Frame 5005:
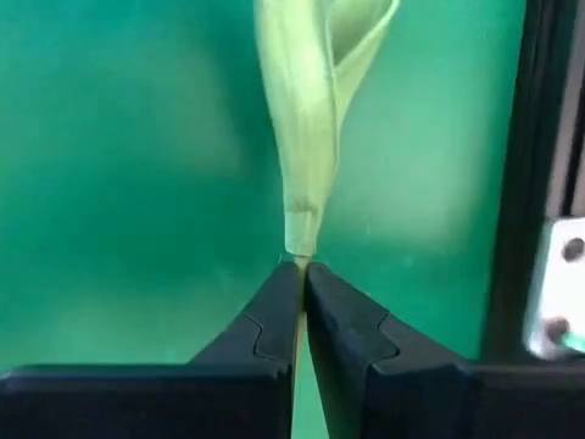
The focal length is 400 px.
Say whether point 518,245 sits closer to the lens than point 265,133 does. No.
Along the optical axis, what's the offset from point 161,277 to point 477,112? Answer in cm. Point 477,112 is farther by 2.6 cm.
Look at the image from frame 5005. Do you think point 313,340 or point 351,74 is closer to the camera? Point 313,340 is closer.
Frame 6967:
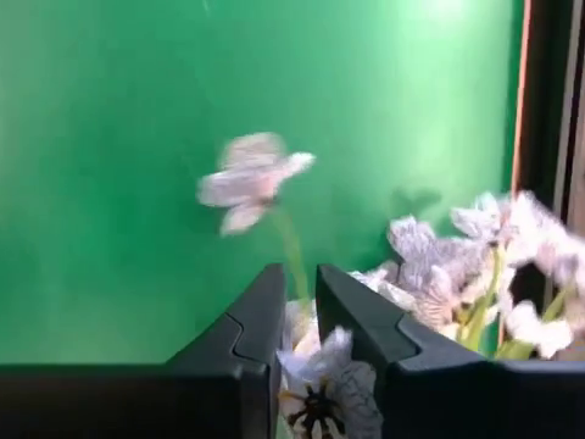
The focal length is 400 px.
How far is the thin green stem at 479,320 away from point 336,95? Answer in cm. Straight line: 9.9 cm.
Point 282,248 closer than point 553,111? Yes.
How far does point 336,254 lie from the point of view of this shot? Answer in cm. The depth is 16.1 cm.
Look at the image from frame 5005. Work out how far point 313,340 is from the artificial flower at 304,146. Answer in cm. It comes to 5.0 cm.
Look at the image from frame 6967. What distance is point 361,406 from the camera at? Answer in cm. Maybe 7.5 cm.
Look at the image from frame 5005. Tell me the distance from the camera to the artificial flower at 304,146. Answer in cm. Its depth is about 10.7 cm.
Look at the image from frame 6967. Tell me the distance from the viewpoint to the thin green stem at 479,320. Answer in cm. It's 15.0 cm away.
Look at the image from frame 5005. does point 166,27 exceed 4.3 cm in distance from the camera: Yes.
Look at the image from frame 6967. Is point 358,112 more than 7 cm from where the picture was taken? Yes.
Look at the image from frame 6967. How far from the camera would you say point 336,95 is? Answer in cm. Looks like 15.1 cm.
